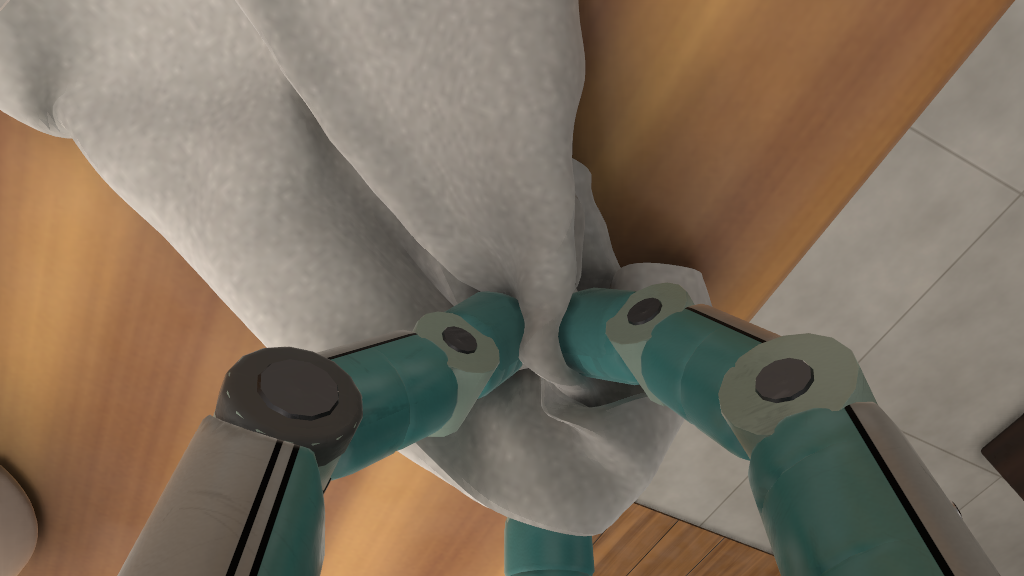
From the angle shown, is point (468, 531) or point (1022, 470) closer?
point (468, 531)

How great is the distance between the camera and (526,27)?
108 millimetres

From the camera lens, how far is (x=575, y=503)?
117 mm

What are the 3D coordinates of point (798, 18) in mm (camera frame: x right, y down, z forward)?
(57, -54, 124)

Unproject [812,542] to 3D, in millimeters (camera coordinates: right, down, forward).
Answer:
(30, 25, 61)

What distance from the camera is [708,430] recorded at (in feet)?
0.297

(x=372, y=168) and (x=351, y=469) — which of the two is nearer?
(x=351, y=469)

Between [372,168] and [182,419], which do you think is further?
[182,419]

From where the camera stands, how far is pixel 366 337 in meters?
0.127

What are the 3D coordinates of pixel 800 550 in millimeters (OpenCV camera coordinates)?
(29, 26, 62)

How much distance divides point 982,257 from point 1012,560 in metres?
0.828

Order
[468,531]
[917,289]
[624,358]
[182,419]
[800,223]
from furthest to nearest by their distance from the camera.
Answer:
1. [917,289]
2. [468,531]
3. [182,419]
4. [800,223]
5. [624,358]

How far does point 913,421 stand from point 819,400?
1.354 m

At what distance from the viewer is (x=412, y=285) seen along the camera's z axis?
0.138m

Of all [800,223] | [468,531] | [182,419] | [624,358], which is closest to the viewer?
[624,358]

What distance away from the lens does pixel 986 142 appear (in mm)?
920

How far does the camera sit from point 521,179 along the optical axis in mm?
113

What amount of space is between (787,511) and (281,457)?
5.6cm

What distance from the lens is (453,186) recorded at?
0.410ft

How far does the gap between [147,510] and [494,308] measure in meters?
0.150

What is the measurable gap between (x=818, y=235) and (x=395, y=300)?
0.106 metres

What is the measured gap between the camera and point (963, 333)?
3.565 feet
